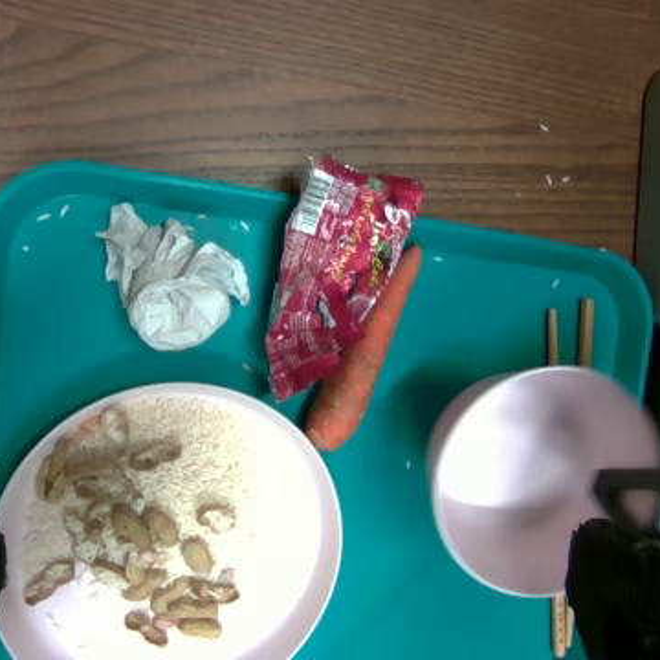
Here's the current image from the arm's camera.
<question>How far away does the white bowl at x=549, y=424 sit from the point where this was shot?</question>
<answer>Somewhere near 34.4 centimetres.</answer>
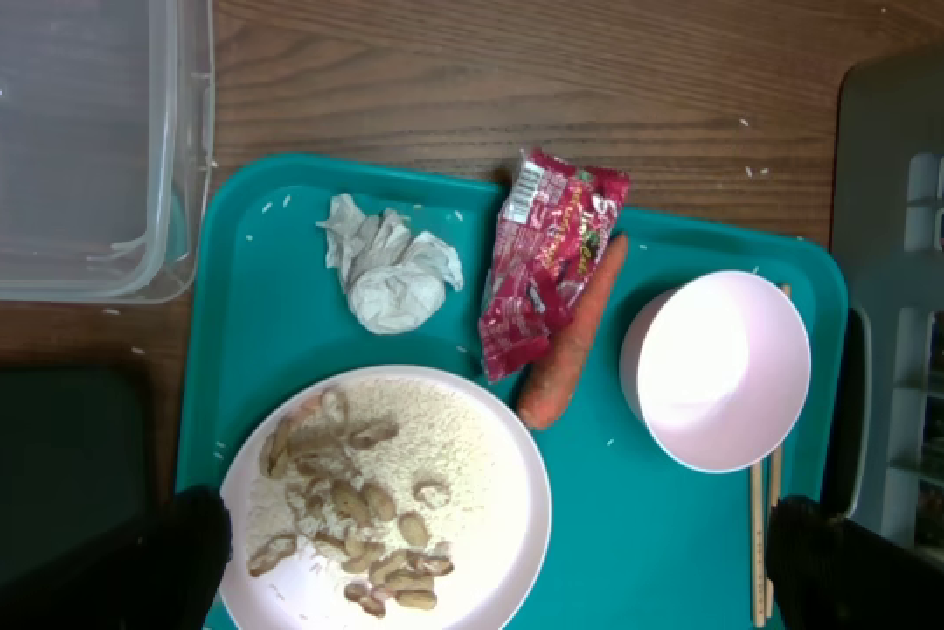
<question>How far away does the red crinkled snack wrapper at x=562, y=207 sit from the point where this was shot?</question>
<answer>Somewhere near 31.8 centimetres.</answer>
